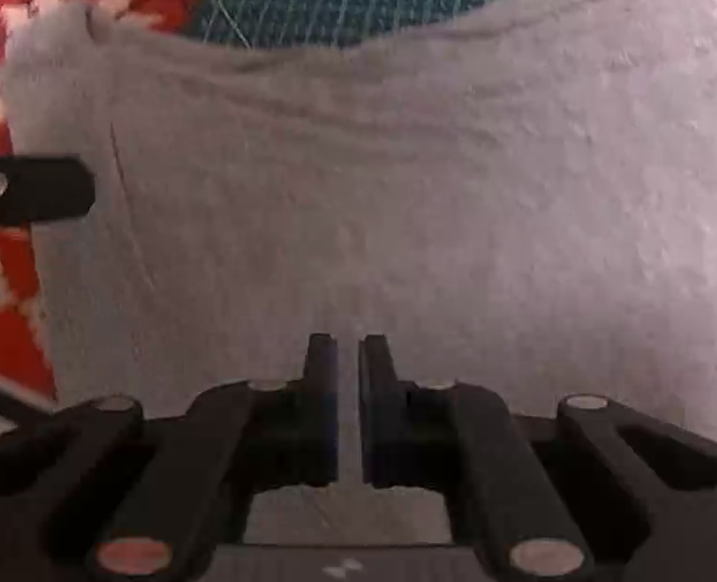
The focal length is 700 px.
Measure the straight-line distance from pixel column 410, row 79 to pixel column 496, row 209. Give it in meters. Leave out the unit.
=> 0.051
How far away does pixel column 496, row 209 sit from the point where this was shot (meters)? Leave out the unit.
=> 0.196
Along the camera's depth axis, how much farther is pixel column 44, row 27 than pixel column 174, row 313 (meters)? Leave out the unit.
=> 0.040
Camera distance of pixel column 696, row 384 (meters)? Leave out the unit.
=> 0.176
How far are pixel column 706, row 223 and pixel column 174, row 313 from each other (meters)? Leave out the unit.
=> 0.158
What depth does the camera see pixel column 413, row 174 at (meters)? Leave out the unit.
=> 0.203
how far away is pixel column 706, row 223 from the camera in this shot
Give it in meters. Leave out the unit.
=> 0.183
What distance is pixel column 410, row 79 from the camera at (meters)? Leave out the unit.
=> 0.212
